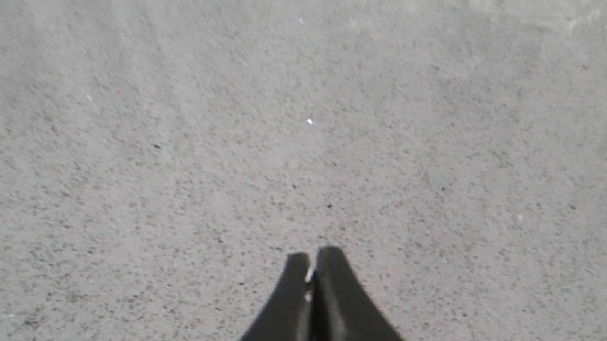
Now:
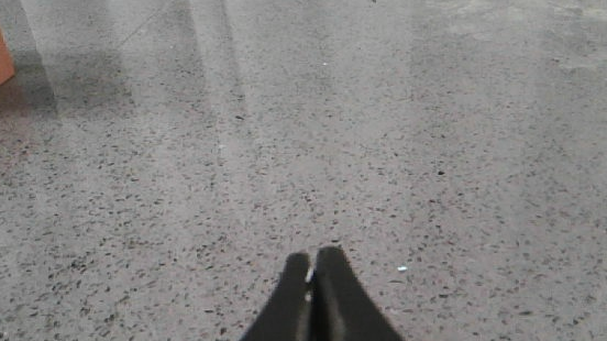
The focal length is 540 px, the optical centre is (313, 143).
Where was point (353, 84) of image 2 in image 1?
[260, 99]
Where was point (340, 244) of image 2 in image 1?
[245, 286]
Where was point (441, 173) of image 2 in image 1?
[329, 206]
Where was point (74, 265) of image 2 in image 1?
[27, 322]
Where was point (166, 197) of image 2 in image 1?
[98, 244]
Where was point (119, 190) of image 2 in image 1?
[54, 238]
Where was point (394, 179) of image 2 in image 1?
[290, 215]
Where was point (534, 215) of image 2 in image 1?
[395, 247]
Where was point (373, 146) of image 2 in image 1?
[275, 178]
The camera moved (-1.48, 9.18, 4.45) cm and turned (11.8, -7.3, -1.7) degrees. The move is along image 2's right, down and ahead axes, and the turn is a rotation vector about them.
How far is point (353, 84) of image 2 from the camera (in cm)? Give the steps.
Same point in image 1: (260, 99)
Lens distortion: small
With the camera's turn undone = (260, 99) rotated by (-11.8, 7.3, 1.7) degrees = (329, 210)
Shift in y = 210 − 84 = 126 px
Pixels from centre = 210 − 143 = 67 px
Depth = (focal length × move down − pixels from centre × move ahead) / shift = (540 × 9.18 − 67 × 4.45) / 126 = (4957.2 − 298.15) / 126 = 4659.05 / 126 = 37.0 cm
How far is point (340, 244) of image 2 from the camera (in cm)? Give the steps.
Same point in image 1: (245, 286)
Lens distortion: small
With the camera's turn undone = (245, 286) rotated by (-11.8, 7.3, 1.7) degrees = (305, 411)
Shift in y = 411 − 244 = 167 px
Pixels from centre = 411 − 143 = 268 px
Depth = (focal length × move down − pixels from centre × move ahead) / shift = (540 × 9.18 − 268 × 4.45) / 167 = (4957.2 − 1192.6) / 167 = 3764.6 / 167 = 22.5 cm
